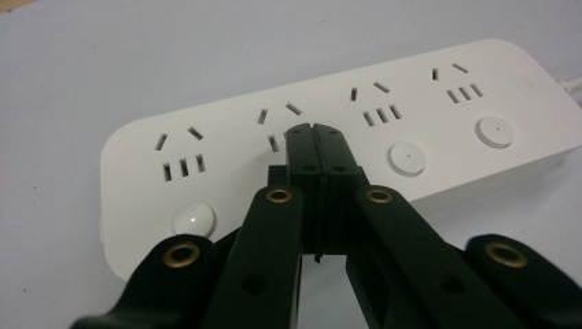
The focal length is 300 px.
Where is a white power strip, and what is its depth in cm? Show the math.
Location: (457, 119)
Edge pixels: (101, 206), (571, 100)
Span in the image = √((571 − 101)² + (206 − 100)²) = 482 px
True span ≈ 20.1 cm
Distance = focal length × true span / span in the image = 300 × 20.1 / 482 = 12.5 cm
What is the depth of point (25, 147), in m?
0.153
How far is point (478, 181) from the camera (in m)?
0.119
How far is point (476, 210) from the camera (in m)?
0.140
